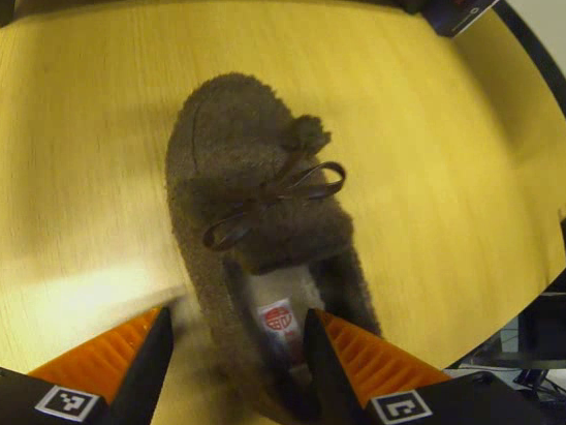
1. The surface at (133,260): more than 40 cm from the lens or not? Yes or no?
no
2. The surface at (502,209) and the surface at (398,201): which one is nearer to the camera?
surface at (398,201)
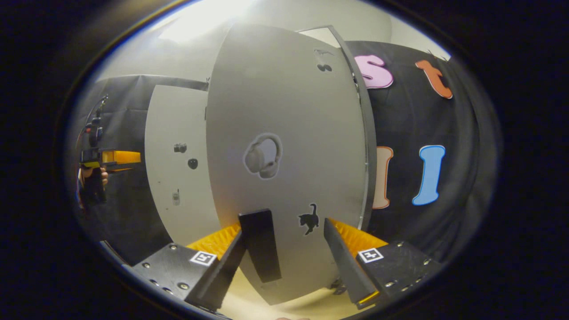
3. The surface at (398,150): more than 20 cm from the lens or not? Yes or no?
yes
